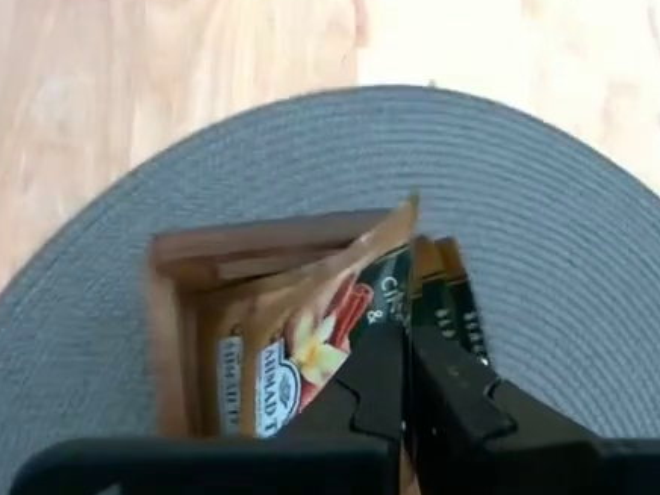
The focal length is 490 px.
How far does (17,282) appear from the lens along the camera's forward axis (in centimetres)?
17.3

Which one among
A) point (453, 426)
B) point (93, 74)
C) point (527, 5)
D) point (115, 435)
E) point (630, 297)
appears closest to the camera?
point (453, 426)

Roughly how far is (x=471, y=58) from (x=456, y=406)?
218mm

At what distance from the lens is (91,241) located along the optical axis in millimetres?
182

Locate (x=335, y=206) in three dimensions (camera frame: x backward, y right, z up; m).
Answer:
(-0.204, 0.003, 0.017)

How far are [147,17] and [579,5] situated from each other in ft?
0.749

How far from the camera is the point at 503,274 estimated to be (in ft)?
0.698

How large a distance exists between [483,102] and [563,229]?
71 millimetres

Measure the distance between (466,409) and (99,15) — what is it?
0.217 metres

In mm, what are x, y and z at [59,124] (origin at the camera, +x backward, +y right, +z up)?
(-192, -103, 47)

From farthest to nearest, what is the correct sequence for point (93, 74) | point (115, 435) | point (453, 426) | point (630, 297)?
point (630, 297) > point (93, 74) > point (115, 435) > point (453, 426)

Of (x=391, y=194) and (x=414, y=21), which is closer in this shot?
(x=391, y=194)

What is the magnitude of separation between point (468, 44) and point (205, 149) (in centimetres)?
14.2

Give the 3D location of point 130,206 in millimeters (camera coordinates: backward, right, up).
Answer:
(-188, -74, 15)

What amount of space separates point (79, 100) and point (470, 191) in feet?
0.544

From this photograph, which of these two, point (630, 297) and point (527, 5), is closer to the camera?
point (630, 297)

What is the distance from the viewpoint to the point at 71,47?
0.662 feet

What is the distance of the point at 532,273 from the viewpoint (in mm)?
216

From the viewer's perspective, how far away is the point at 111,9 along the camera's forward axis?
0.210 meters

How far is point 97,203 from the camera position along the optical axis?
18.6 cm

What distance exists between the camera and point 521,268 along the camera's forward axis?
21.5 centimetres

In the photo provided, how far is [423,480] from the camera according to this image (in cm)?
8.6

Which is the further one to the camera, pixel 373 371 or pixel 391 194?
pixel 391 194
